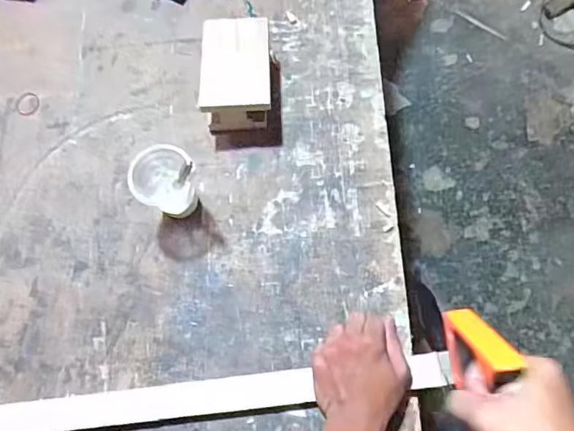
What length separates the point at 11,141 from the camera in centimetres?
69.3

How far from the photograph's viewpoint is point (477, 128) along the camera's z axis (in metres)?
1.459

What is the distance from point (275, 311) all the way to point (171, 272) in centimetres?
13.6

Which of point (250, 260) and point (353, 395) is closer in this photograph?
point (353, 395)

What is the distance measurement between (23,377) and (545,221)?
126.8 centimetres

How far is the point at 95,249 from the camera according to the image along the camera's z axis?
0.646m

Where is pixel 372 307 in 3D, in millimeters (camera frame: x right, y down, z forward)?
(99, 108, 611)

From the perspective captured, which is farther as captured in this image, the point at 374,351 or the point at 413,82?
the point at 413,82

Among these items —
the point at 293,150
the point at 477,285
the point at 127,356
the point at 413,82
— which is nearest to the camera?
the point at 127,356

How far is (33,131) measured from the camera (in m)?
0.694

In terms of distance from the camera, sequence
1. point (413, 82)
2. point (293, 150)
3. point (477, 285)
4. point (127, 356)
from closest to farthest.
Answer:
point (127, 356)
point (293, 150)
point (477, 285)
point (413, 82)

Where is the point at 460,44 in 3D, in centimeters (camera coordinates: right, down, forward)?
(50.5, -49.8, 152.3)

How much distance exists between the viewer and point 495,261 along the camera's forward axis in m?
1.359

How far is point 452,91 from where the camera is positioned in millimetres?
1482

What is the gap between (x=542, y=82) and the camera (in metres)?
1.497

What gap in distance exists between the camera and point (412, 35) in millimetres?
1514

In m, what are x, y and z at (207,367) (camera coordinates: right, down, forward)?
(-0.091, 0.174, 0.602)

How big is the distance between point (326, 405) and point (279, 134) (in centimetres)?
33.9

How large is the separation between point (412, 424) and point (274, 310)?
0.645 ft

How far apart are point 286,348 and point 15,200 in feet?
1.289

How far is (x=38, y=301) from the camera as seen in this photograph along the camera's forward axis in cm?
63.2

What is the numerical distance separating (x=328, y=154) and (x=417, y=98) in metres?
0.898

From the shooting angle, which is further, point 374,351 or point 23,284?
point 23,284
